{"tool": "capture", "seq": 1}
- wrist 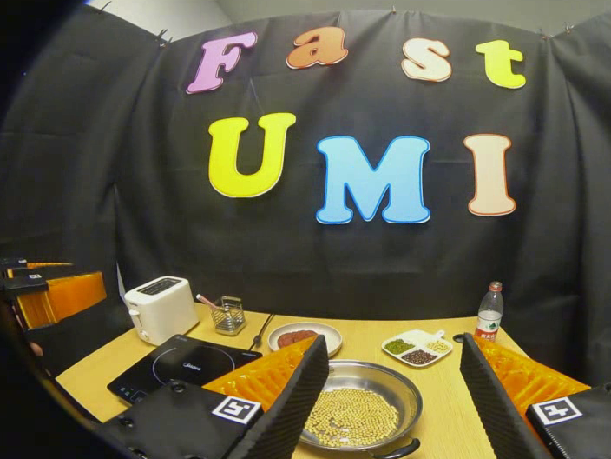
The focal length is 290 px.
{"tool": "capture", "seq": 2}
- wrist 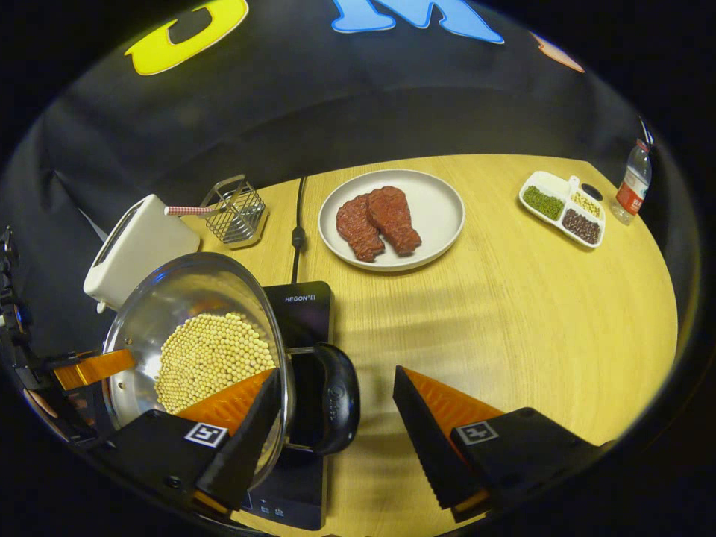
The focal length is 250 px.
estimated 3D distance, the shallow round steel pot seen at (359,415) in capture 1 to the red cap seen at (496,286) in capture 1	46.1 cm
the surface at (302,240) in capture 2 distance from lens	33.1 cm
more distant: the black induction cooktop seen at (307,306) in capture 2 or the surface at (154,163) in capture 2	the surface at (154,163) in capture 2
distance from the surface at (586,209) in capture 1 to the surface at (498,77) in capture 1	66.5 cm
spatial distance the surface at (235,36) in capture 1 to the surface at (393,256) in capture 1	123.1 cm
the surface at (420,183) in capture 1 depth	81.2 cm
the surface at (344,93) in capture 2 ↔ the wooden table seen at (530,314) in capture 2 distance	48.3 cm
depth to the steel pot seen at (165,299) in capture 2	20.9 cm
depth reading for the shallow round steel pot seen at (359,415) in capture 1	41.6 cm
